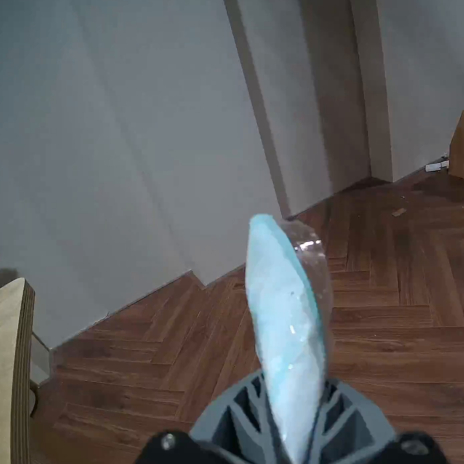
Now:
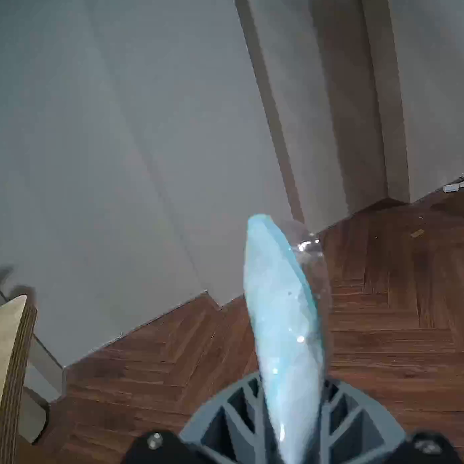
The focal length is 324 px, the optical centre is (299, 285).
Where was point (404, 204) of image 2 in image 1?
[386, 183]
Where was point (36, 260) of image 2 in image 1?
[19, 242]
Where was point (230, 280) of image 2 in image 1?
[216, 261]
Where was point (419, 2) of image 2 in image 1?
out of view
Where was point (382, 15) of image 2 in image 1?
out of view
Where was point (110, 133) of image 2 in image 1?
[91, 113]
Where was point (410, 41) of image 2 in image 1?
[394, 20]
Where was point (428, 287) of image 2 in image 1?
[408, 266]
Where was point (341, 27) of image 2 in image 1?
[325, 4]
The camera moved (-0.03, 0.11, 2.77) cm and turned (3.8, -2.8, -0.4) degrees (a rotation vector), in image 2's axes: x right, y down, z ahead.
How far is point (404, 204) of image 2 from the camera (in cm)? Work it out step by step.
Match in image 1: (386, 183)
Lens distortion: small
Corrected for the turn = (386, 183) rotated by (-3.8, 2.8, 0.4) degrees = (402, 206)
Disparity in x = 402 - 404 = -2 px, too small to triangulate
Estimated depth ≈ 194.3 cm
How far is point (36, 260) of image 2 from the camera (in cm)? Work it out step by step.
Match in image 1: (19, 242)
Lens distortion: too large to triangulate
Estimated depth ≈ 120.8 cm
